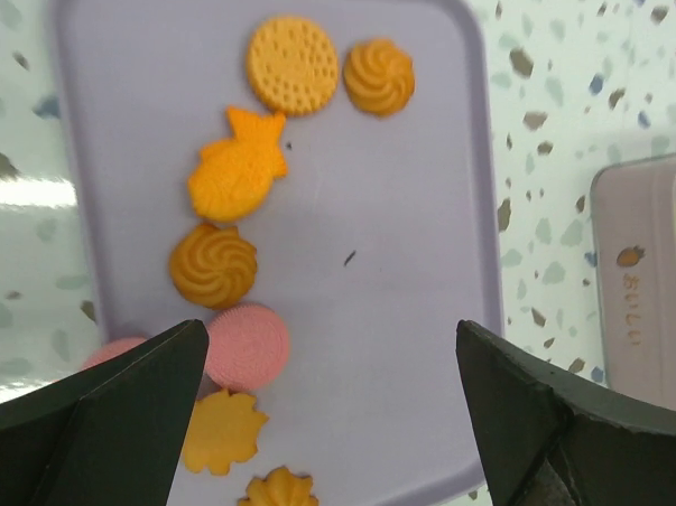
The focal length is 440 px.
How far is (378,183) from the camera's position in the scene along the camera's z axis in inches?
9.77

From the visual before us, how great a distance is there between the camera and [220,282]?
0.208 meters

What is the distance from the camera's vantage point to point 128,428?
0.316 ft

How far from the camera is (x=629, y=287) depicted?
0.299 m

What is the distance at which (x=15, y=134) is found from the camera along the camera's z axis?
0.190 m

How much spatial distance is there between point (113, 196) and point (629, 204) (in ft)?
1.027

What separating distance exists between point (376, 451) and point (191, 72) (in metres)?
0.231

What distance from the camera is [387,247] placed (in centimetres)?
25.3

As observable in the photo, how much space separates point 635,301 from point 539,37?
0.194m

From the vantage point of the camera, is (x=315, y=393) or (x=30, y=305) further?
(x=315, y=393)

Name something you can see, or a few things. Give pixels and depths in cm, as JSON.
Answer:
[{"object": "lilac tray", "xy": [403, 243], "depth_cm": 25.6}]

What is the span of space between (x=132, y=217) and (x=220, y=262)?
0.149 feet

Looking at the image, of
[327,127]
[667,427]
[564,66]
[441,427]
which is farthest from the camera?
[564,66]

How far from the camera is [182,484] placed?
0.722 ft

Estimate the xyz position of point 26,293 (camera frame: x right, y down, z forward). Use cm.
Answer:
(-13.6, 1.8, 19.4)

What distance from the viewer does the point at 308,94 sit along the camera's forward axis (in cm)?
22.2

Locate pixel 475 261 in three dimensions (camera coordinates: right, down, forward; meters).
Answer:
(0.088, 0.005, 0.275)

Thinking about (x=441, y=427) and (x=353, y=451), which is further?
(x=441, y=427)
